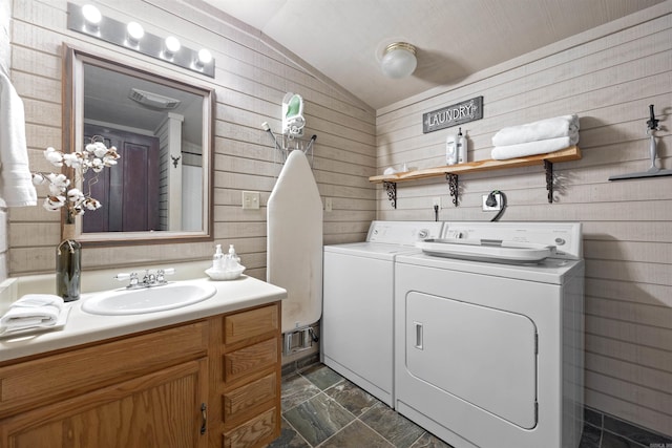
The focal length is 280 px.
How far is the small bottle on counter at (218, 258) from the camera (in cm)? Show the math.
Opposite edges: (219, 243), (216, 269)
Actual size ~ 14.9 cm
Size in pixels = sqrt((219 - 216)**2 + (269 - 243)**2) = 26 px
Distance from the camera = focal length * actual size / size in pixels = 280 * 14.9 / 26 = 160.5 cm
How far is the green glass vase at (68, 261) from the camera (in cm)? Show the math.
Opposite edges: (69, 229), (68, 302)
Actual size ~ 30.2 cm
Size in pixels = sqrt((69 - 68)**2 + (302 - 229)**2) = 73 px
Distance from the camera = focal length * actual size / size in pixels = 280 * 30.2 / 73 = 115.8 cm
